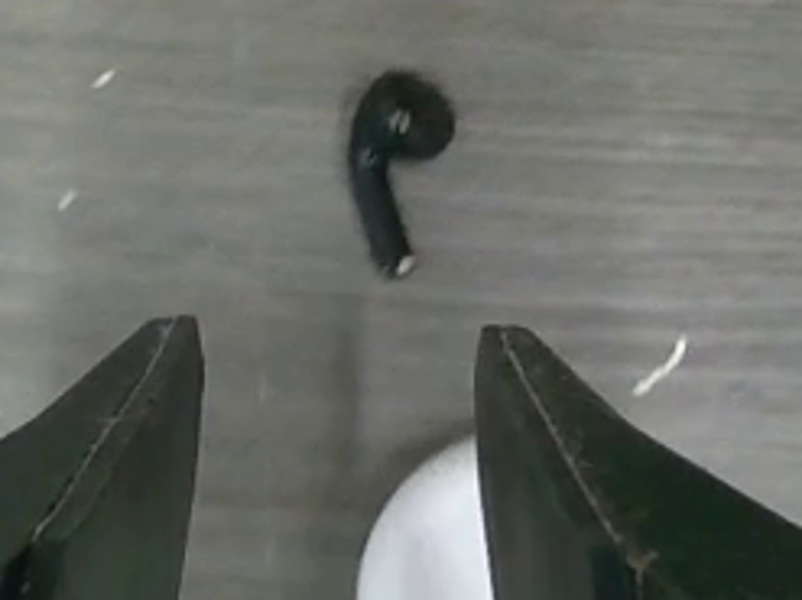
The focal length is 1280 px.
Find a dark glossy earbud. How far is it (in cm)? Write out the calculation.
Pixel: (404, 121)
Opposite edges: (367, 242), (419, 75)
Size in the image = sqrt((419 - 367)**2 + (242 - 75)**2) = 175 px
Real size ~ 2.9 cm
Distance from the camera = focal length * real size / size in the image = 1280 * 2.9 / 175 = 21.2 cm
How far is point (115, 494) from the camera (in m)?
0.101
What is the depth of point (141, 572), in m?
0.114
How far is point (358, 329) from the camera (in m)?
0.202
